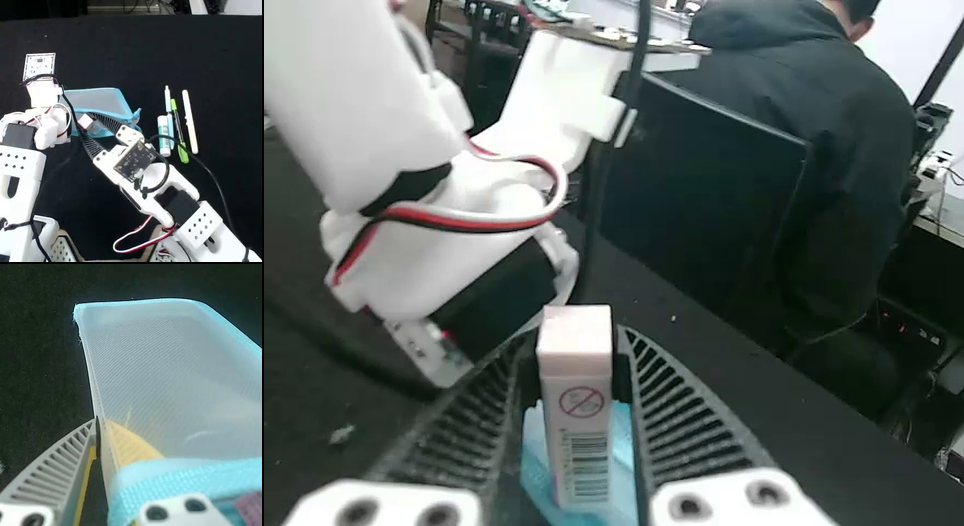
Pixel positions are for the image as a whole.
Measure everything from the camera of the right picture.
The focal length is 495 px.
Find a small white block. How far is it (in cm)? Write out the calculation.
Location: (573, 439)
Opposite edges: (544, 411), (610, 411)
Size in the image = 610 - 544 = 66 px
Physical size: about 1.7 cm
Distance = focal length * physical size / size in the image = 495 * 1.7 / 66 = 12.8 cm
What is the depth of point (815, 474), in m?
0.357
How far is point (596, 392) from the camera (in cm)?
12.2
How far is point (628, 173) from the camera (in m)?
0.710
